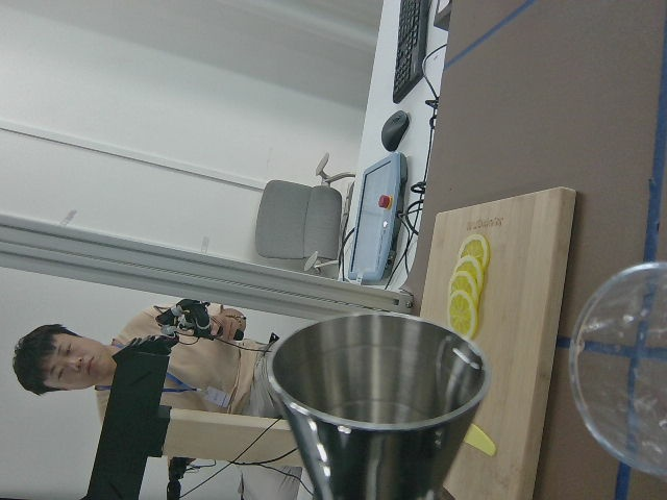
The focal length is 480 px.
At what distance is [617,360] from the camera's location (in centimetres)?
17.3

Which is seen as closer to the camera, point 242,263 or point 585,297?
point 585,297

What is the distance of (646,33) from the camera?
41.3 centimetres

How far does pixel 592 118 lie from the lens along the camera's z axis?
1.495 feet

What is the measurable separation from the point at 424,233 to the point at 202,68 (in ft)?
7.478

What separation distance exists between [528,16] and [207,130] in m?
2.234

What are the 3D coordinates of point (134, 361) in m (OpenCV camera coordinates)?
(-0.487, 0.267, 1.185)

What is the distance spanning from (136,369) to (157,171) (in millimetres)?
1534

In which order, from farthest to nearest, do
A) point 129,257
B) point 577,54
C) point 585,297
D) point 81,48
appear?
point 81,48 > point 129,257 > point 577,54 > point 585,297

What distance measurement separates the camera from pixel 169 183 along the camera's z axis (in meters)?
2.495

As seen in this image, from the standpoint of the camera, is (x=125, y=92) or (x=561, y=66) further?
(x=125, y=92)

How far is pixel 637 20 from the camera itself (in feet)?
1.396

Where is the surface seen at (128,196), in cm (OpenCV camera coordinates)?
(-102.7, -28.2, 242.3)

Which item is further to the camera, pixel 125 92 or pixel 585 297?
pixel 125 92

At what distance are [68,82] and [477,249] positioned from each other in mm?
2498

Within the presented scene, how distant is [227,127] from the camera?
2.628m

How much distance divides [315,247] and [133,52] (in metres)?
1.382

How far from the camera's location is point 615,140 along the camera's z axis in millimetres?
426

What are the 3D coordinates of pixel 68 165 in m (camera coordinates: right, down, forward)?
(-1.289, -0.425, 2.346)

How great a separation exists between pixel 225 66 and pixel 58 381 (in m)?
1.904

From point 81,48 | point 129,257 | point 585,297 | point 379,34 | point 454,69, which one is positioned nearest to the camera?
point 585,297

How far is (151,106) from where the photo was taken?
98.68 inches

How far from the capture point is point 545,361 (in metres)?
0.439
